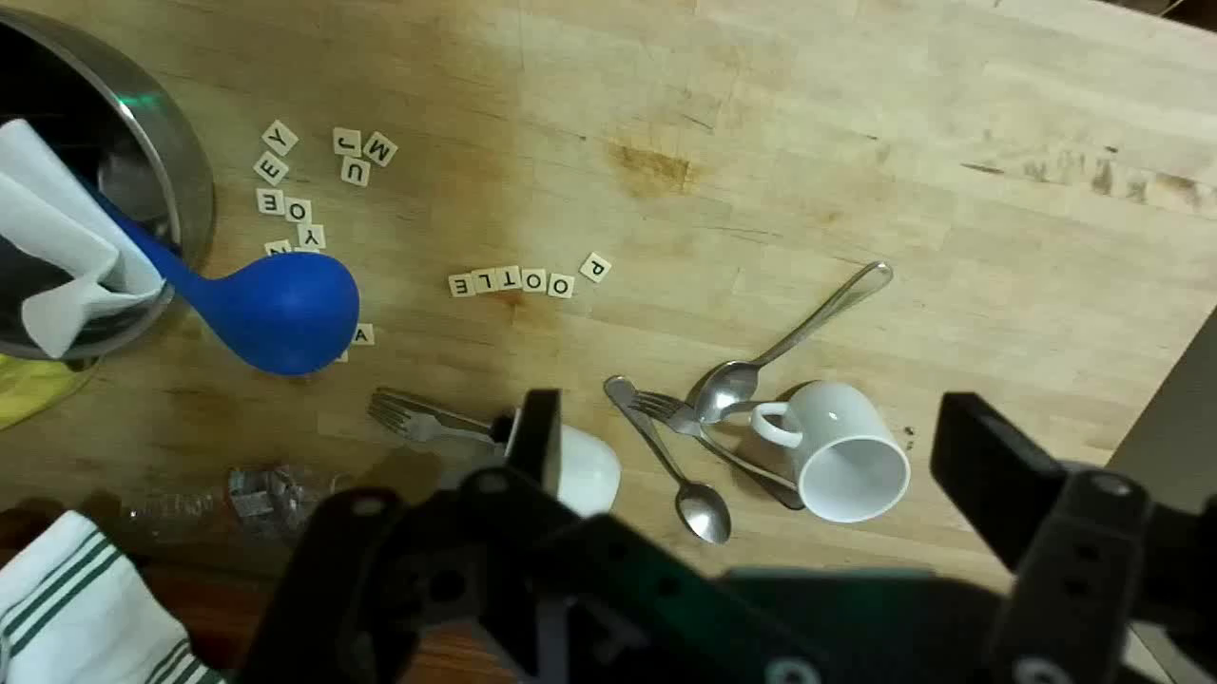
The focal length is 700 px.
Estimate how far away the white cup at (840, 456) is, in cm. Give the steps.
Actual size ≈ 11.2 cm
Edge pixels: (796, 392), (879, 514)
Size in pixels = sqrt((879 - 796)^2 + (514 - 392)^2) = 148 px
Depth = focal length * actual size / size in pixels = 700 * 11.2 / 148 = 53.0 cm
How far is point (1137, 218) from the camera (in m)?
0.518
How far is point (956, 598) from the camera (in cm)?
9.2
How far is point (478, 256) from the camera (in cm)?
53.7
